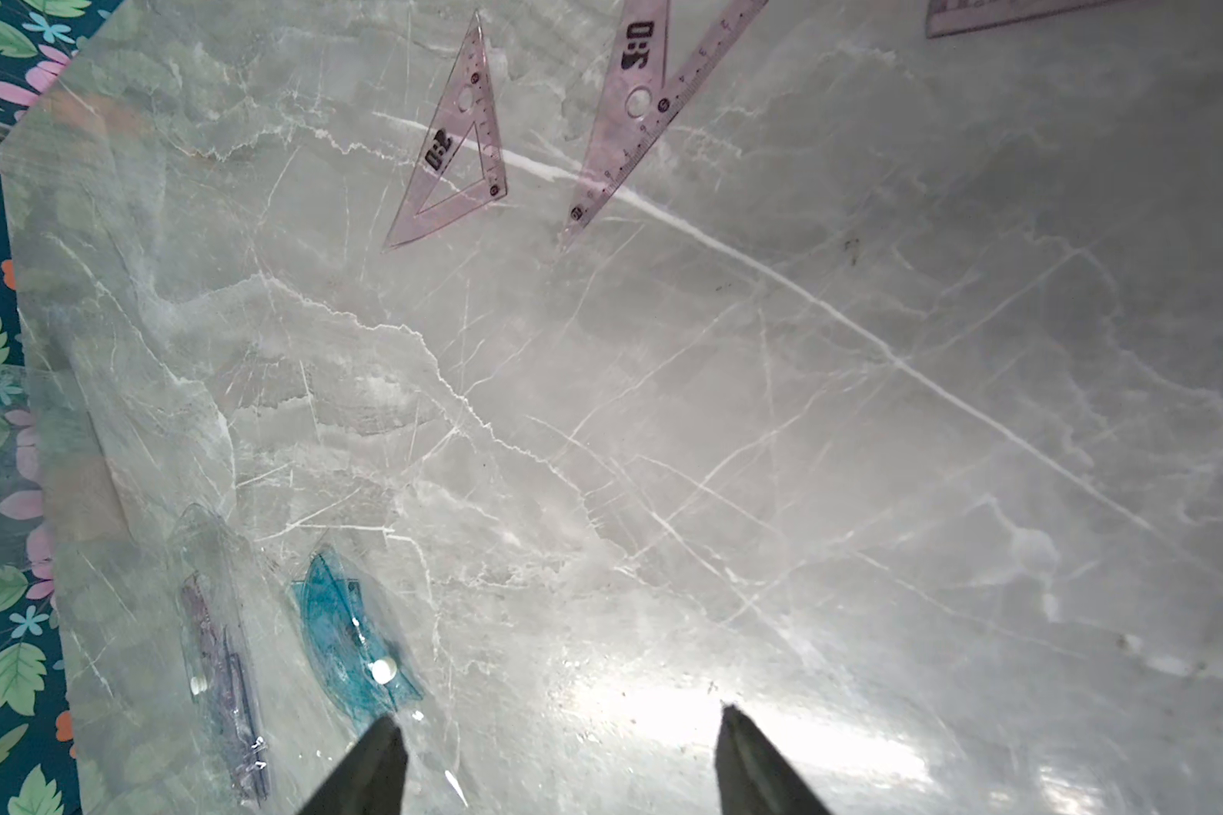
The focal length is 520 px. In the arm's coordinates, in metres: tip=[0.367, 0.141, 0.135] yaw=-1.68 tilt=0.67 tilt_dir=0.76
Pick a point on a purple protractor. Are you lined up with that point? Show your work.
Purple protractor: at (463, 110)
Where the gripper would land, going straight down: (714, 576)
Error right in the picture ~ -0.120 m
Error up in the picture ~ 0.193 m
Picture right, in the arm's axes = (cos(yaw), sin(yaw)) = (cos(-1.68), sin(-1.68)) = (-0.109, -0.994)
Picture up, in the arm's axes = (-sin(yaw), cos(yaw)) = (0.994, -0.109)
Move = error right * picture right + error up * picture up = -0.120 * (-0.109, -0.994) + 0.193 * (0.994, -0.109) = (0.205, 0.098) m
Target = tip + move = (0.367, 0.141) + (0.205, 0.098) = (0.572, 0.239) m
Length of the move = sqrt(0.205**2 + 0.098**2) = 0.227 m
Lined up (within 0.02 m)? 0.227 >= 0.02, so no
